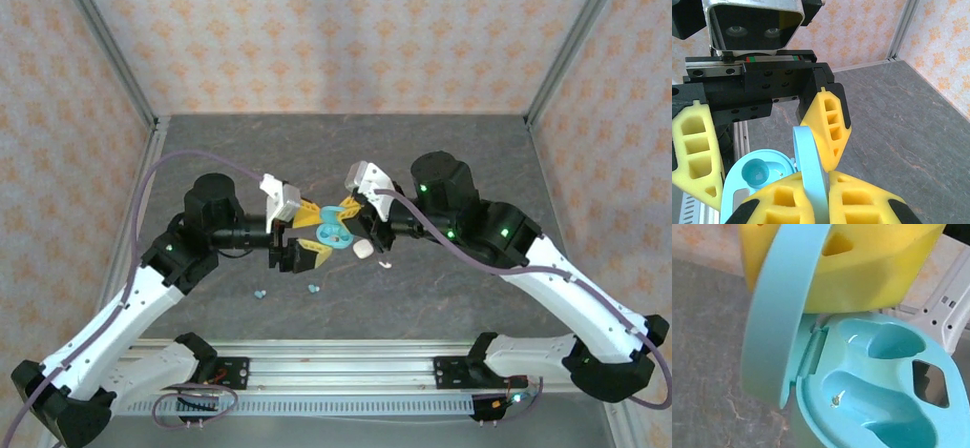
What is the distance between the camera and the point at <929, 248> (millimeters)? Roughly is fine. It's roughly 82 millimetres from the lens.
Which is nearer to the camera, would you say: the point at <780, 433> or the point at <712, 341>? It looks like the point at <780, 433> is nearer.
hey which is further back, the point at <965, 306> or the point at <689, 383> Looks like the point at <689, 383>.
Depth estimate for the point at <739, 331>, please. Measure in millimeters. Roughly is fine. About 625 millimetres from the camera.
Tell me the distance between the point at <965, 306> and the point at <712, 341>. Measure in millimeters. Roughly is fine. They're about 381 millimetres apart.
How far does the camera sit from the point at <799, 245> (millimeters)? Roughly is fine. 59 millimetres, roughly.
